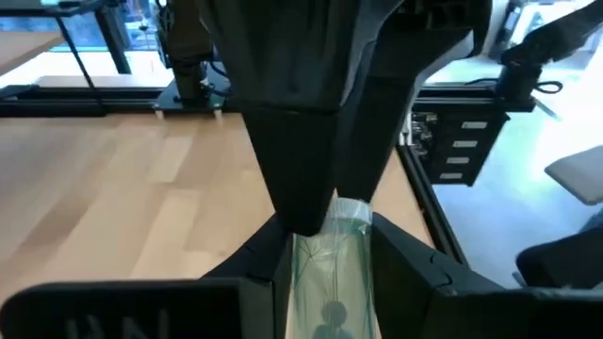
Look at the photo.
the spot at pixel (142, 39) range from camera:
238 cm.
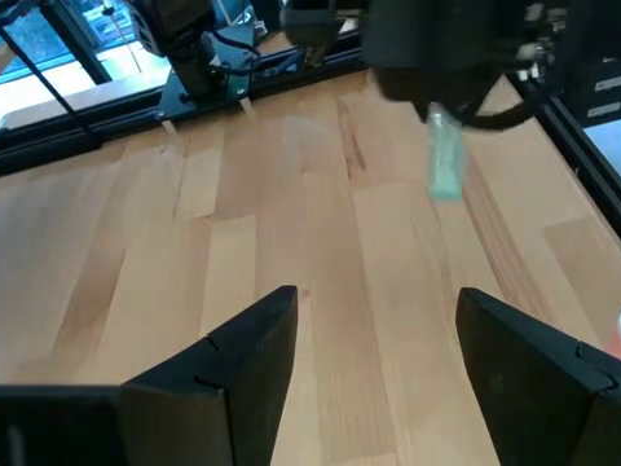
the spot at pixel (594, 117) range from camera:
57 cm.
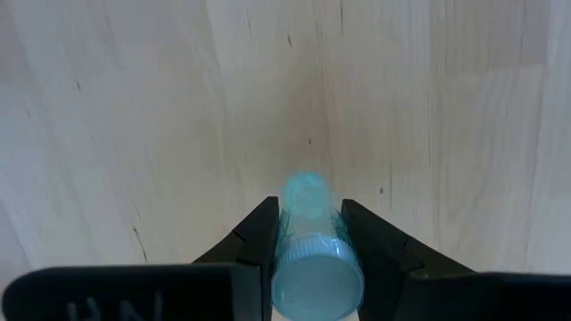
the spot at pixel (506, 174) range from camera:
14 cm.
